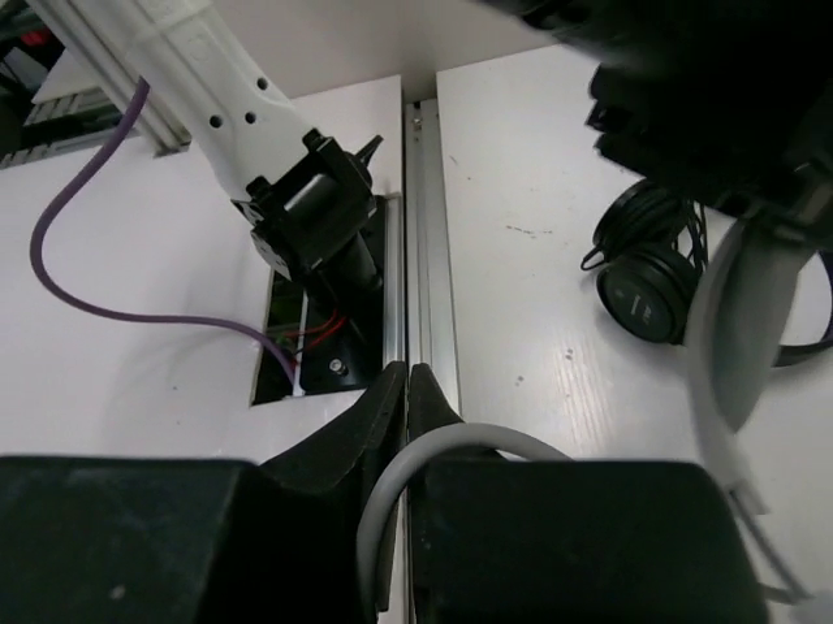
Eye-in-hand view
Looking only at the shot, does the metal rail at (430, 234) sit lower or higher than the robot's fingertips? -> higher
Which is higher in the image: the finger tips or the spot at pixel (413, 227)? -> the spot at pixel (413, 227)
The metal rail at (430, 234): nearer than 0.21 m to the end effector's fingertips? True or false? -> false
